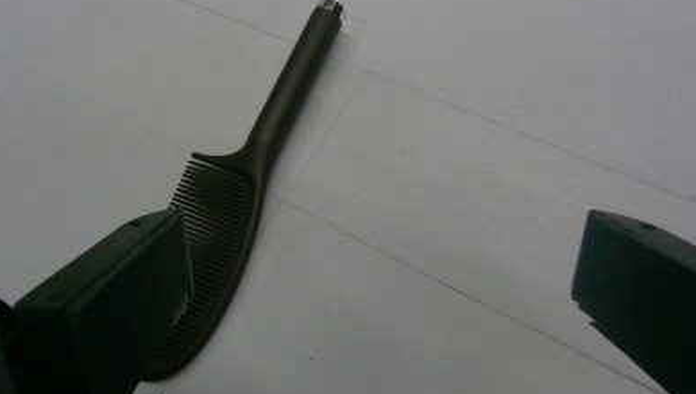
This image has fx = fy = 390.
point-to-point distance point <555, 9>–the comb at pixel <235, 194> (cm)	22.2
the comb at pixel <235, 194>/point <503, 371> closer to camera	point <503, 371>
camera range to point <517, 176> (cm)	19.9
point <72, 151> camera range (cm)	21.8
camera-nearest of point <603, 17> and point <675, 194>	point <675, 194>
nearer the camera, point <555, 9> or point <467, 317>	point <467, 317>
dist point <603, 17> to point <675, 194> (cm)	11.7
